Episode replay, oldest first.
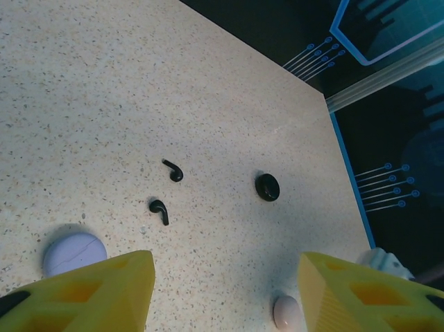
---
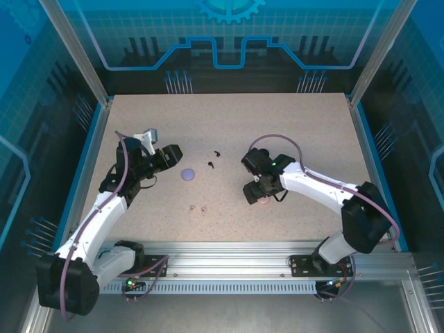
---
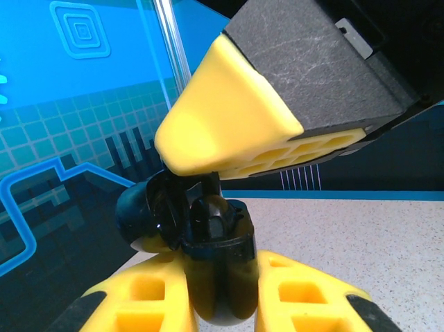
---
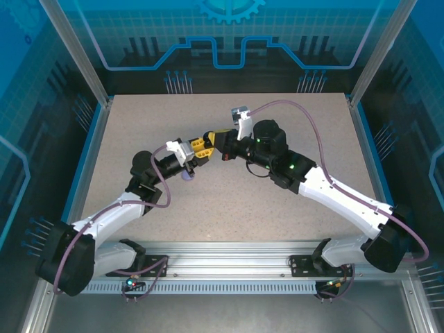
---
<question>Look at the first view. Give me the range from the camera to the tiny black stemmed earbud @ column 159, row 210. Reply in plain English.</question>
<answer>30.8 cm.</answer>
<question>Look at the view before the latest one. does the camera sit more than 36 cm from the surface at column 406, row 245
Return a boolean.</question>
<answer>True</answer>
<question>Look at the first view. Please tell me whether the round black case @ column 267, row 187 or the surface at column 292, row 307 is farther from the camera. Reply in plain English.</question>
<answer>The round black case @ column 267, row 187 is further.</answer>
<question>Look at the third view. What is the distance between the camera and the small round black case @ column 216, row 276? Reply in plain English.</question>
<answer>6.6 cm from the camera.</answer>
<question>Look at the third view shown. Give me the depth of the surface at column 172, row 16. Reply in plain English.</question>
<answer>Maybe 78.2 cm.</answer>
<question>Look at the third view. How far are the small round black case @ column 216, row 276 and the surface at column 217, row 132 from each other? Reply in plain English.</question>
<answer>Around 3.7 cm.</answer>
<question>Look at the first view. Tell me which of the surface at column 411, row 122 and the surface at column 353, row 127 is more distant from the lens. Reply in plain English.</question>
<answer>The surface at column 353, row 127.</answer>
